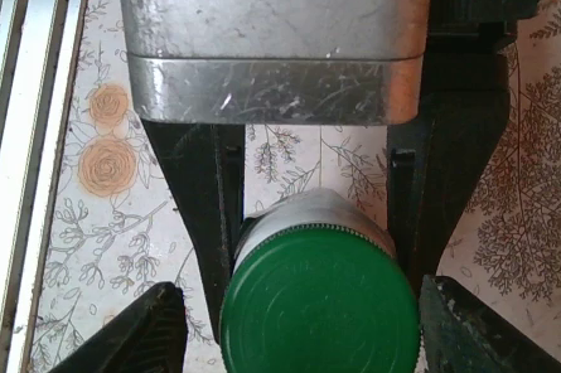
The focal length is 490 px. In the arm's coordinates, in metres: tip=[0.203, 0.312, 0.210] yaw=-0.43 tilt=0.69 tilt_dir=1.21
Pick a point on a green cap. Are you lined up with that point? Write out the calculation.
Green cap: pixel (319, 323)
Where the gripper would land if lowered vertically: (302, 302)
Error right in the picture: about 0.004 m
Error up in the picture: about -0.004 m
Picture right, in the arm's axes = (cos(yaw), sin(yaw)) = (cos(-0.43), sin(-0.43)) = (0.909, -0.417)
Picture up, in the arm's axes = (-sin(yaw), cos(yaw)) = (0.417, 0.909)
Move = error right * picture right + error up * picture up = 0.004 * (0.909, -0.417) + (-0.004) * (0.417, 0.909) = (0.002, -0.005) m
Goal = tip + move = (0.203, 0.312) + (0.002, -0.005) = (0.205, 0.307) m
Length of the move = sqrt(0.002^2 + (-0.005)^2) = 0.005 m
Lined up (within 0.02 m)? 0.005 < 0.02, so yes
